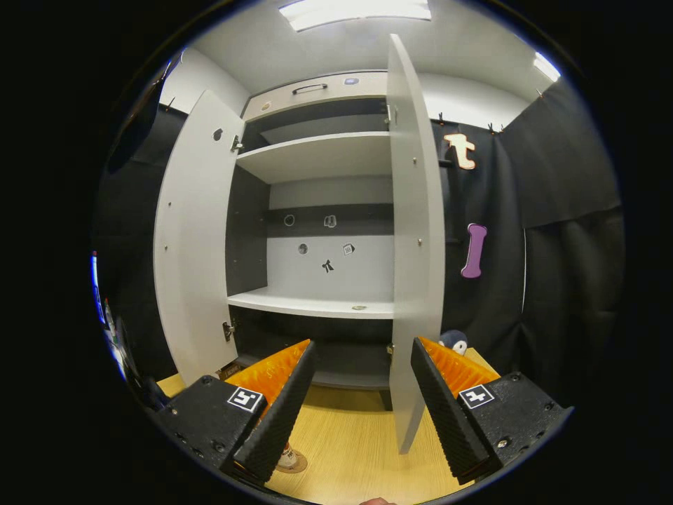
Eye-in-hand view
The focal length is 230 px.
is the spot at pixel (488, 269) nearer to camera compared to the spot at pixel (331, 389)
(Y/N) N
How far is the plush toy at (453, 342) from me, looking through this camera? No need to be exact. 53cm
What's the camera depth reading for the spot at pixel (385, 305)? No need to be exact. 56cm
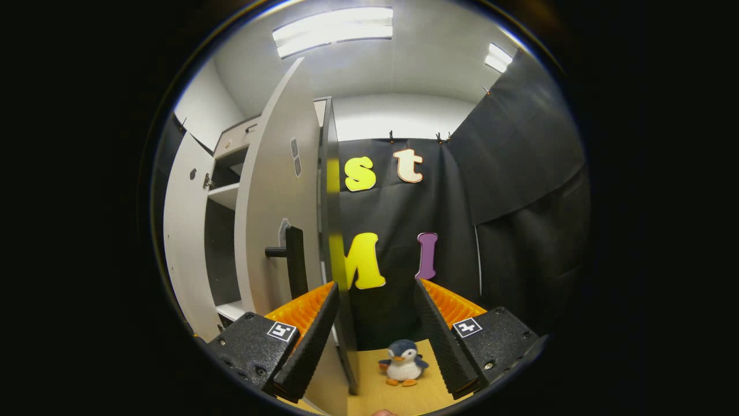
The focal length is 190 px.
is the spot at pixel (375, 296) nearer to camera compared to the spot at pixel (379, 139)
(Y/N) Y
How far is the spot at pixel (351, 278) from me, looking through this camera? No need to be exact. 87cm
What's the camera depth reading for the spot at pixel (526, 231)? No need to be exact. 70cm
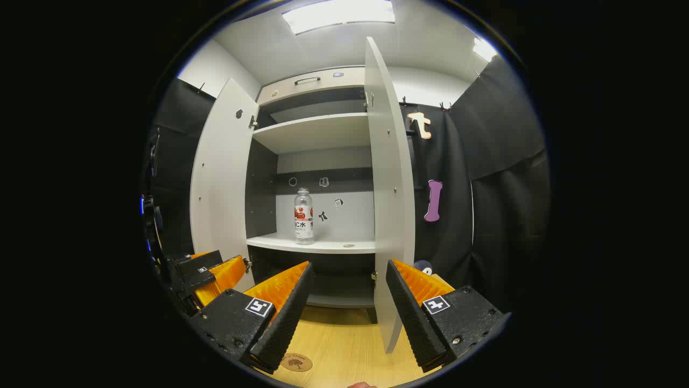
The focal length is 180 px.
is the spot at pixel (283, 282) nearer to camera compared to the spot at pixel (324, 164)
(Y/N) Y
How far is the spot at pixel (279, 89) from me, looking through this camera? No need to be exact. 62cm
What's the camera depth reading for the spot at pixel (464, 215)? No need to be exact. 107cm
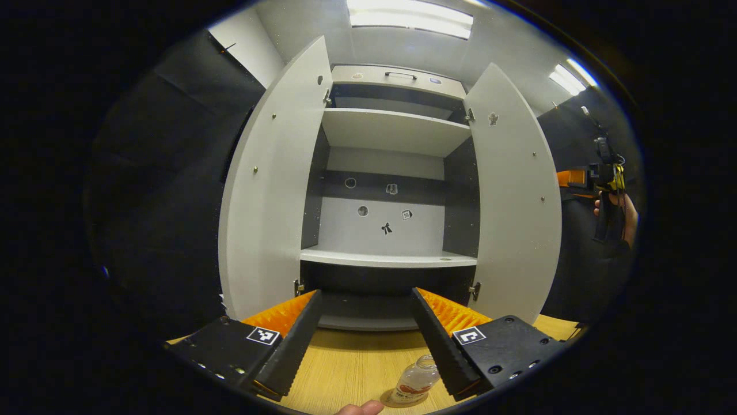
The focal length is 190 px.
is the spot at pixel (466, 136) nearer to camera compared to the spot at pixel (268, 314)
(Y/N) N
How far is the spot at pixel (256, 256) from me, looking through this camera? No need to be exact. 21cm
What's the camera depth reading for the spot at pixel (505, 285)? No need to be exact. 28cm
